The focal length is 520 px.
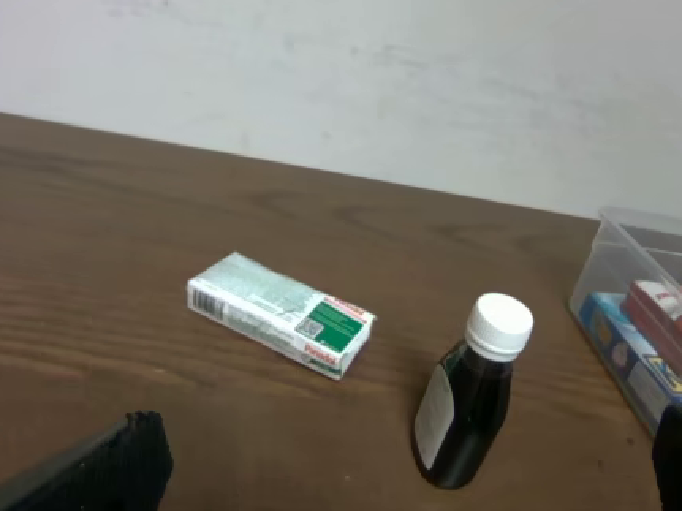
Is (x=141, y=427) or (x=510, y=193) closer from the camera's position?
(x=141, y=427)

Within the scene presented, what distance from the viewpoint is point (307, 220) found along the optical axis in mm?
515

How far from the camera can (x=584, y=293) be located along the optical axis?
1.446 feet

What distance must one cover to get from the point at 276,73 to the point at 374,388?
0.364 meters

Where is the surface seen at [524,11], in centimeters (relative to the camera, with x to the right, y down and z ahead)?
(19.1, -25.4, 51.3)

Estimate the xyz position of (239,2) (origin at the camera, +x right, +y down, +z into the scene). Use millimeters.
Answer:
(-98, -249, 516)

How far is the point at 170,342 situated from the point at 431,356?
18.0 centimetres

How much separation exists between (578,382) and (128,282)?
1.135 feet

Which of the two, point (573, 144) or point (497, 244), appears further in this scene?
point (573, 144)

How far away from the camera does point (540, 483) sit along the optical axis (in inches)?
11.72

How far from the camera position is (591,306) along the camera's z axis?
43.1 cm

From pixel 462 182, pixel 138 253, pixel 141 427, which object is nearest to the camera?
pixel 141 427

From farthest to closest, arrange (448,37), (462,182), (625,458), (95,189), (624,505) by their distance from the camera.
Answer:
(462,182)
(448,37)
(95,189)
(625,458)
(624,505)

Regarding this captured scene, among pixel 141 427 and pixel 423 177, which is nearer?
pixel 141 427

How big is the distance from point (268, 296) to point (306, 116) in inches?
11.39

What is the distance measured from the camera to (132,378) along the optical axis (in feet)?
1.042

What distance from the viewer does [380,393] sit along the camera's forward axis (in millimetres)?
339

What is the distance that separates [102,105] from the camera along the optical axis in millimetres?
578

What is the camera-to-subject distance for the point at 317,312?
1.148 feet

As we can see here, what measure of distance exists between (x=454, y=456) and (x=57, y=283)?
29.0cm

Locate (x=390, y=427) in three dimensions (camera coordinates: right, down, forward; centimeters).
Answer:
(3.1, 10.6, 31.6)

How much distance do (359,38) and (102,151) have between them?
0.291 m

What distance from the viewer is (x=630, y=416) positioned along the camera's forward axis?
0.356 m
